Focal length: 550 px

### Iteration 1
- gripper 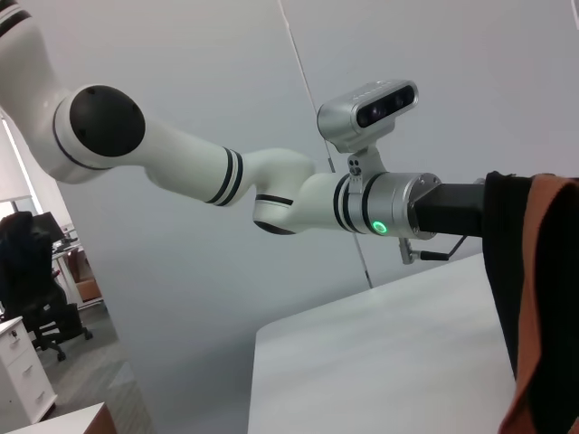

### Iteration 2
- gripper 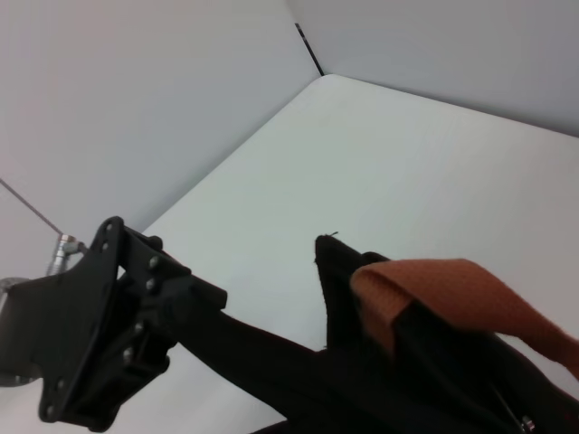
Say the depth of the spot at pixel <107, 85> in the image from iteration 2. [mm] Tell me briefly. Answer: I'd say 654 mm.
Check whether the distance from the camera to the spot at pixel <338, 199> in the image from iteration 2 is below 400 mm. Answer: Nope.
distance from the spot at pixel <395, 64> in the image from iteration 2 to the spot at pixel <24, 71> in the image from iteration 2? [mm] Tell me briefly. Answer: ~410 mm
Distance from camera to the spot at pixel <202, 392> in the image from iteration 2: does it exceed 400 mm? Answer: Yep.
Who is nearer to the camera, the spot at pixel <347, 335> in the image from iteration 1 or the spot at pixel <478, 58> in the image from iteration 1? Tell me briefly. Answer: The nearer one is the spot at pixel <347, 335> in the image from iteration 1.
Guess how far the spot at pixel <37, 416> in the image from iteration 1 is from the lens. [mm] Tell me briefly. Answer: Roughly 2807 mm.
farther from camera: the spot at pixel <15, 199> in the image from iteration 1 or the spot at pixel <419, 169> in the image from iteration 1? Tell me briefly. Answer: It would be the spot at pixel <15, 199> in the image from iteration 1.
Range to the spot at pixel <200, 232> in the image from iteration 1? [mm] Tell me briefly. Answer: It's 857 mm away.
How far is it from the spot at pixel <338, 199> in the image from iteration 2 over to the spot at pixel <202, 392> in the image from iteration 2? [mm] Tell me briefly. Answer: Close to 235 mm.
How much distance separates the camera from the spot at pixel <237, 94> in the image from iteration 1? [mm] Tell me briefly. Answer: Depth: 829 mm.
